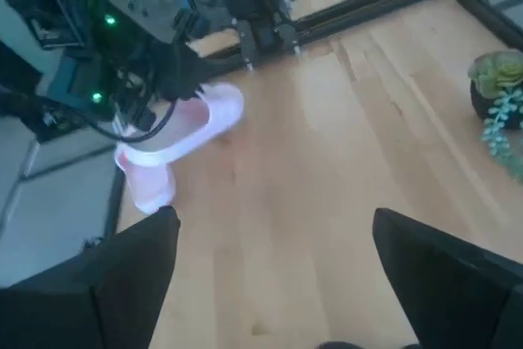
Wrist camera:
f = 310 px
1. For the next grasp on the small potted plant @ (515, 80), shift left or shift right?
Right, I think.
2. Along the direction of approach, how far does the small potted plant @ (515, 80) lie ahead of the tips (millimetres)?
288 mm forward.
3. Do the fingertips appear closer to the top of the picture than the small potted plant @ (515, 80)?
No.
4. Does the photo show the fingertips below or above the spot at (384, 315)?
In the photo, the fingertips are above the spot at (384, 315).
